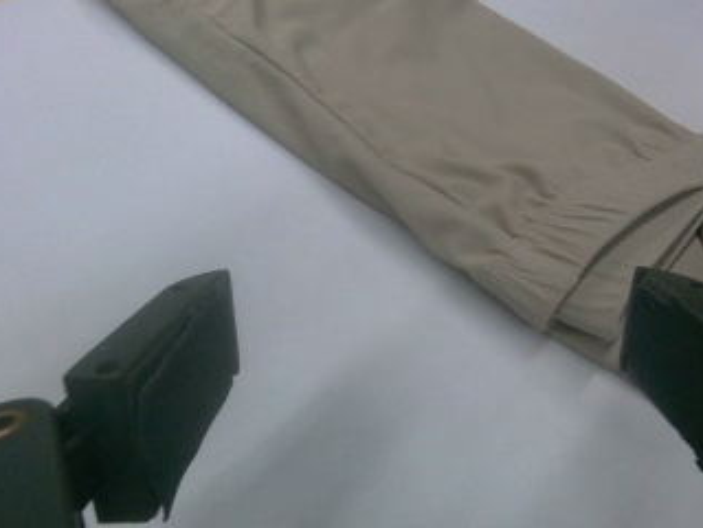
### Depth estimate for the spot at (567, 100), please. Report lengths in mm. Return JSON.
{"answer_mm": 244}

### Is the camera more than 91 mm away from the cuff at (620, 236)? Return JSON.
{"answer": true}

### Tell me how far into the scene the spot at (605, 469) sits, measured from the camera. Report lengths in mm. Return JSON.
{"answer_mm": 134}

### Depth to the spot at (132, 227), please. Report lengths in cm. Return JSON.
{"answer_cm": 17.4}

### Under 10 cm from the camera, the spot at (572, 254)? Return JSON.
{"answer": false}

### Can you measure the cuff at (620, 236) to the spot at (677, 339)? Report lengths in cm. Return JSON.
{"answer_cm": 10.3}

